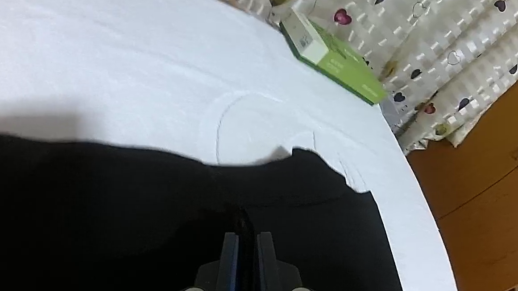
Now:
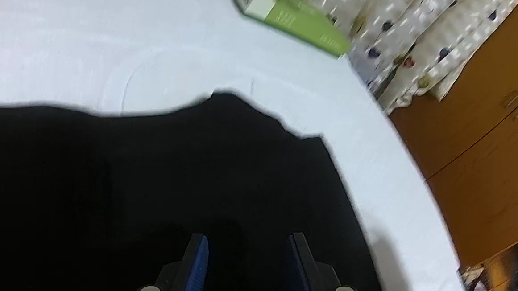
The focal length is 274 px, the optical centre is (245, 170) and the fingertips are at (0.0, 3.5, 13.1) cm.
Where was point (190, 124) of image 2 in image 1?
[278, 178]
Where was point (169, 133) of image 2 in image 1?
[263, 185]
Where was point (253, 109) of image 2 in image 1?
[328, 167]
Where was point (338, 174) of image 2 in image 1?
[385, 231]
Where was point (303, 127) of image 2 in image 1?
[354, 182]
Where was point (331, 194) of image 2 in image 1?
[378, 250]
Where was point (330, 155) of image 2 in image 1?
[379, 212]
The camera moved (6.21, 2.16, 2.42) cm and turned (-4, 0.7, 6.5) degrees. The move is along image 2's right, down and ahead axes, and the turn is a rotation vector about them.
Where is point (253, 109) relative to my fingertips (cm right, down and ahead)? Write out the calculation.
Match in image 1: (328, 167)
Lens distortion: small
Without the rotation = (328, 167) rotated by (4, -0.7, -6.5) degrees = (323, 139)
Disparity in x = 323 - 253 = 70 px
Pixels from centre = 323 - 245 = 78 px
Depth = (focal length × move right - pixels from centre × move ahead) / disparity = (274 × 6.21 - 78 × 2.42) / 70 = (1701.54 - 188.76) / 70 = 1512.78 / 70 = 21.6 cm
Right of the camera = (x - centre x) × depth / focal length = (253 - 245) × 21.6 / 274 = 0.6 cm
Down from the camera = (y - centre y) × depth / focal length = (109 - 170) × 21.6 / 274 = -4.8 cm
Offset = (right, down, depth) - fingertips = (0.6, -4.8, 21.6) - (0.0, 3.5, 13.1) = (0.6, -8.3, 8.5) cm
If I closed now, would that point be between the fingertips? no
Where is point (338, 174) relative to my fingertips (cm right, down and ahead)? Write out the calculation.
Match in image 1: (385, 231)
Lens distortion: too large to triangulate
Estimated depth ≈ 23.4 cm
Right of the camera ≈ 8.3 cm
Down from the camera ≈ 0.4 cm
Offset = (right, down, depth) - fingertips = (8.3, 0.4, 23.4) - (0.0, 3.5, 13.1) = (8.3, -3.1, 10.3) cm
If I closed now, would that point be between the fingertips? no
